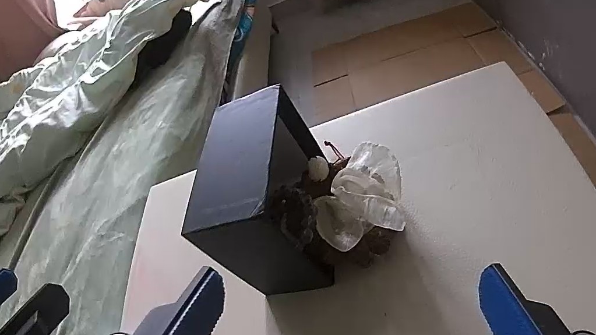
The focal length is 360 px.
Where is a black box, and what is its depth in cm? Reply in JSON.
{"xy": [260, 144], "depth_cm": 21.6}
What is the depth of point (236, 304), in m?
0.272
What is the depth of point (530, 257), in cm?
21.8
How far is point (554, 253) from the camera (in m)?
0.212
